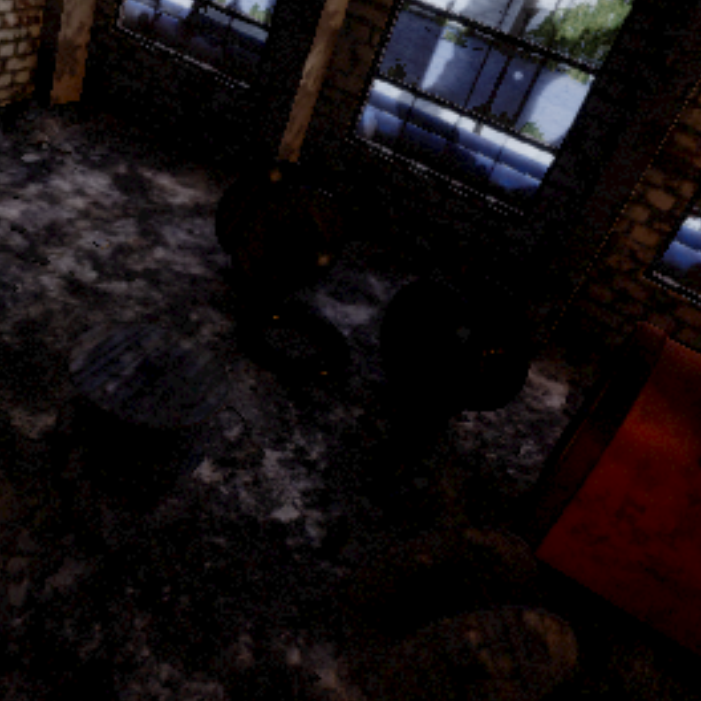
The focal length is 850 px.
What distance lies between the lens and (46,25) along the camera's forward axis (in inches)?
518

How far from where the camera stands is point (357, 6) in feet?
39.3

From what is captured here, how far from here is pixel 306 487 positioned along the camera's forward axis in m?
8.47

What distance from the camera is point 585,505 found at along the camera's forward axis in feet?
27.2

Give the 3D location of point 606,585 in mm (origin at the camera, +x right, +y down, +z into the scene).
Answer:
(2288, 2198, 8538)

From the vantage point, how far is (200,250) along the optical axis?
11590mm

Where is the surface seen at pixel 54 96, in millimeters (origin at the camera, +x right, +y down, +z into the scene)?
(-5094, -4332, 13779)

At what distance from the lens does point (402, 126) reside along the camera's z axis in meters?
15.9

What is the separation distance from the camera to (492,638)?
6.28 metres

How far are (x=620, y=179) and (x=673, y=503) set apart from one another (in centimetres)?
442

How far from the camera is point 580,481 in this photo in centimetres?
816

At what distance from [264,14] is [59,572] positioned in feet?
65.4

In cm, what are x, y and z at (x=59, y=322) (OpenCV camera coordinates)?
(-334, -32, 922)

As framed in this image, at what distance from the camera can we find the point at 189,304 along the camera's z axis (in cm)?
1044
